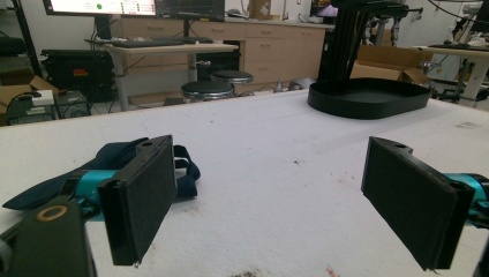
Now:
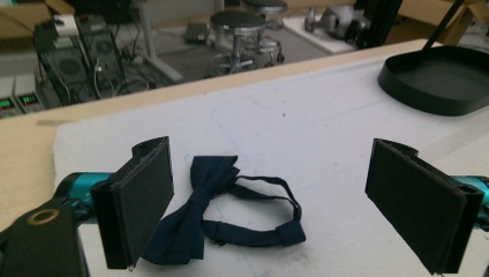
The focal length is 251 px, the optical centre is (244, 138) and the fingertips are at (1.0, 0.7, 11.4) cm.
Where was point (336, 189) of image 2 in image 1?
[244, 164]
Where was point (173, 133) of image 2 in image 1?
[97, 133]
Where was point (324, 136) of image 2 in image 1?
[246, 133]
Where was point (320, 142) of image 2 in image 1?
[239, 136]
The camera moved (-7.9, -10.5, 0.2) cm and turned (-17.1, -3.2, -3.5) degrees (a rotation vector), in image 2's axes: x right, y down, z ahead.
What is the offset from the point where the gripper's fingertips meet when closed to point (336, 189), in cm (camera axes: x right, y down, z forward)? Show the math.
Match in image 1: (244, 164)
Lens distortion: small
Corrected for the turn = (244, 164) rotated by (17.1, 3.2, 3.5) degrees = (259, 89)
Shift in y = 89 − 189 = -100 px
Pixels from centre = 89 − 138 = -49 px
Depth = (focal length × move down − pixels from centre × move ahead) ÷ shift = (251 × (-10.5) − (-49) × 0.2) ÷ (-100) = (-2635.5 − (-9.8)) ÷ (-100) = -2625.7 ÷ (-100) = 26.3 cm
Right of the camera = (x − centre x) × depth ÷ focal length = (336 − 244) × 26.3 ÷ 251 = 9.6 cm
Down from the camera = (y − centre y) × depth ÷ focal length = (189 − 138) × 26.3 ÷ 251 = 5.3 cm
Offset = (right, down, depth) − fingertips = (9.6, 5.3, 26.3) − (1.0, 0.7, 11.4) = (8.6, 4.6, 14.9) cm
Is that point where the fingertips would close? no
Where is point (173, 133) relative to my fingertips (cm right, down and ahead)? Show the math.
Match in image 1: (97, 133)
Lens distortion: small
Corrected for the turn = (97, 133) rotated by (17.1, 3.2, 3.5) degrees = (111, 48)
Shift in y = 48 − 133 = -85 px
Pixels from centre = 48 − 138 = -90 px
Depth = (focal length × move down − pixels from centre × move ahead) ÷ shift = (251 × (-10.5) − (-90) × 0.2) ÷ (-85) = (-2635.5 − (-18)) ÷ (-85) = -2617.5 ÷ (-85) = 30.8 cm
Right of the camera = (x − centre x) × depth ÷ focal length = (173 − 244) × 30.8 ÷ 251 = -8.7 cm
Down from the camera = (y − centre y) × depth ÷ focal length = (133 − 138) × 30.8 ÷ 251 = -0.6 cm
Offset = (right, down, depth) − fingertips = (-8.7, -0.6, 30.8) − (1.0, 0.7, 11.4) = (-9.7, -1.3, 19.4) cm
Is that point where the fingertips would close? no
